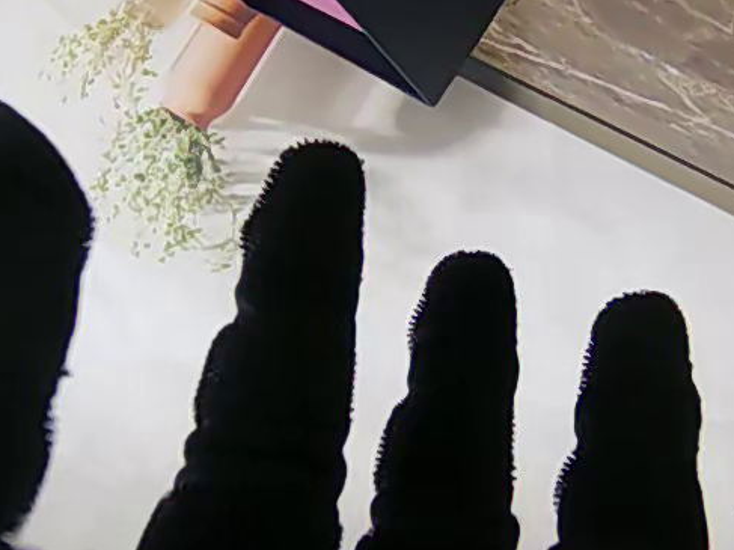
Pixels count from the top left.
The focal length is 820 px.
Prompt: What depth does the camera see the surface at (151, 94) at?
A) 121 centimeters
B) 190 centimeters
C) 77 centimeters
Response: C

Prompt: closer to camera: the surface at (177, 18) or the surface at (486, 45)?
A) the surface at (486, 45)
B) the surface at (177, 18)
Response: A

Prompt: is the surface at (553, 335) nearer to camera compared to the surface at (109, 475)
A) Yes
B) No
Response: A

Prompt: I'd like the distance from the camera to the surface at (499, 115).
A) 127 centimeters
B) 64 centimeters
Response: B

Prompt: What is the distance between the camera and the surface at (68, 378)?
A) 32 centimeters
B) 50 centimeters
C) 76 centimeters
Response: C

